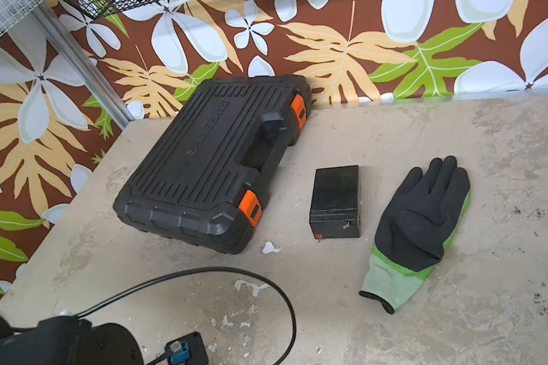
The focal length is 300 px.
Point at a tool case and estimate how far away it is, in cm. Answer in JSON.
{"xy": [194, 196], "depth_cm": 49.5}
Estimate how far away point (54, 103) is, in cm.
73.9
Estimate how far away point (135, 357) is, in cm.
19.9
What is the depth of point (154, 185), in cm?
54.4
